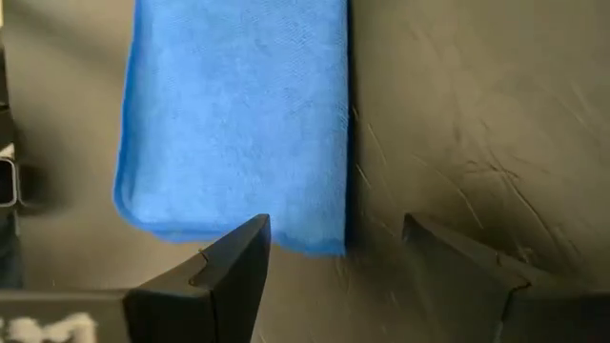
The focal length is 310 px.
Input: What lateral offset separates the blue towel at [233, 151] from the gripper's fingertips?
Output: 1.8 inches left to line up with the blue towel.
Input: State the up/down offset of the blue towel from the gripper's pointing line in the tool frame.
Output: That's 0.5 inches up, gripper frame.
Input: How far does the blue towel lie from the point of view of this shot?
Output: 6.0 inches.
